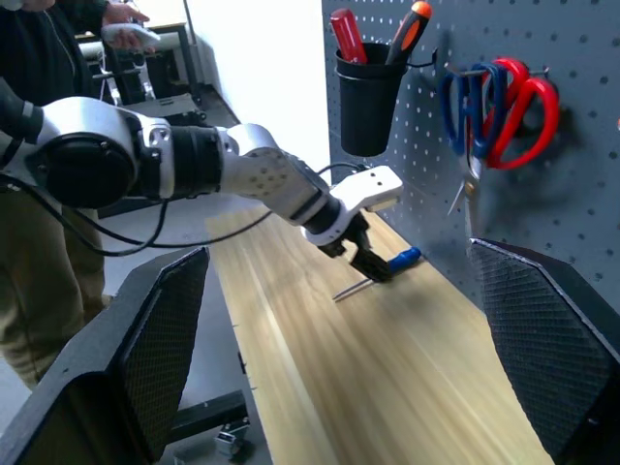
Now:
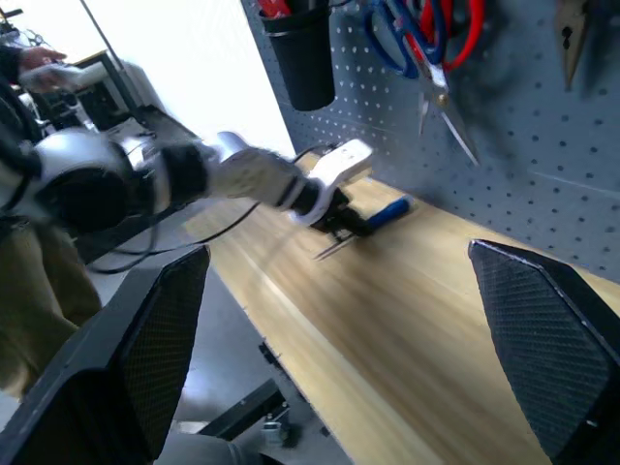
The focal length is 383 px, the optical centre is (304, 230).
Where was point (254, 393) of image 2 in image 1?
[219, 399]
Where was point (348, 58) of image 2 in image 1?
[410, 115]
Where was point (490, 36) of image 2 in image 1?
[557, 149]
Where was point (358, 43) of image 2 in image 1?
[425, 105]
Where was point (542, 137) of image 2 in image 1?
[580, 260]
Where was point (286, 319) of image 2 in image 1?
[271, 352]
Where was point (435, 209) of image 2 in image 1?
[450, 287]
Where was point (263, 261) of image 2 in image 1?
[270, 287]
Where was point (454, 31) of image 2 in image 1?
[519, 133]
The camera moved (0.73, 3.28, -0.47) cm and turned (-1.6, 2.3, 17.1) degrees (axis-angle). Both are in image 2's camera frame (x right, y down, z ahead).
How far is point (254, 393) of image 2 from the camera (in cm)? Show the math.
Match in image 1: (219, 399)
Lens distortion: small
Without the rotation = (219, 399) rotated by (1.6, -2.3, -17.1) degrees = (256, 407)
Shift in y = 407 - 393 = 14 px
Pixels from centre = 407 - 230 = 177 px
Depth = (focal length × move down - pixels from centre × move ahead) / shift = (383 × 3.28 - 177 × (-0.47)) / 14 = (1256.24 - (-83.19)) / 14 = 1339.43 / 14 = 95.7 cm
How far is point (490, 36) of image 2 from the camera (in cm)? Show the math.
Match in image 1: (557, 149)
Lens distortion: small
Without the rotation = (557, 149) rotated by (1.6, -2.3, -17.1) degrees = (502, 72)
Shift in y = 72 - 36 = 36 px
Pixels from centre = 72 - 230 = -158 px
Depth = (focal length × move down - pixels from centre × move ahead) / shift = (383 × 3.28 - (-158) × (-0.47)) / 36 = (1256.24 - 74.26) / 36 = 1181.98 / 36 = 32.8 cm
